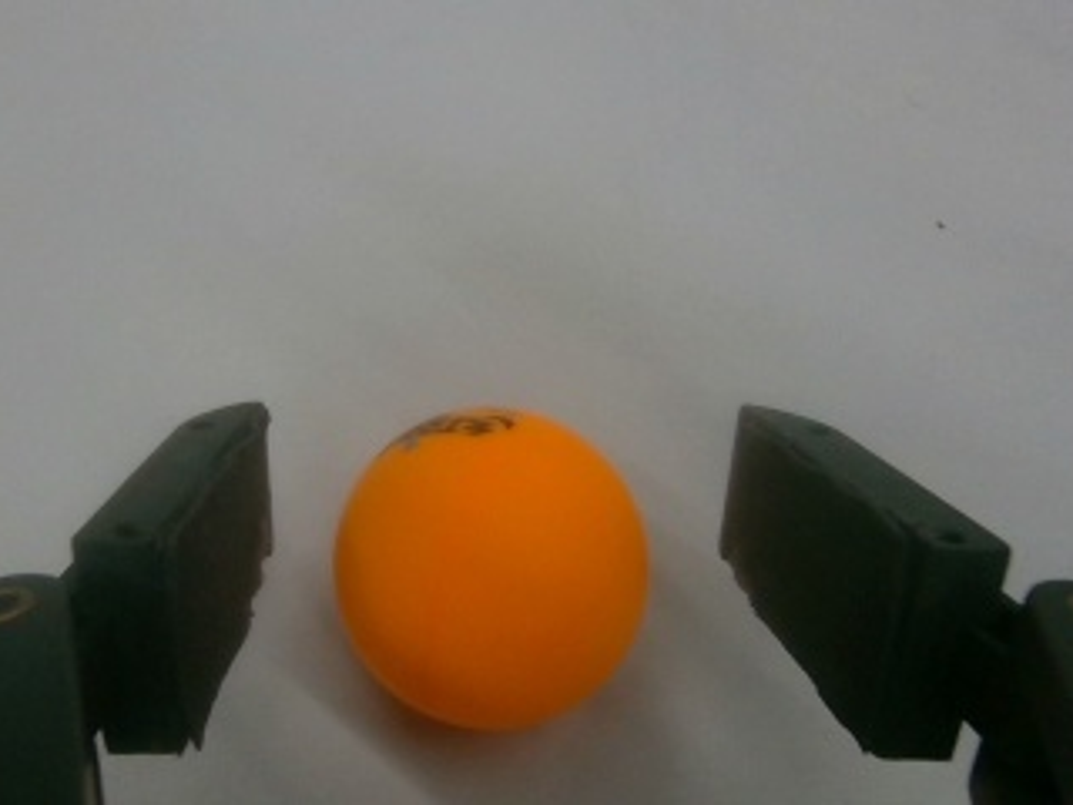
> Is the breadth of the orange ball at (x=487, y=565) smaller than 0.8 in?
Nope
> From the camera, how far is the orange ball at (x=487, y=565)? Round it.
About 3 in.
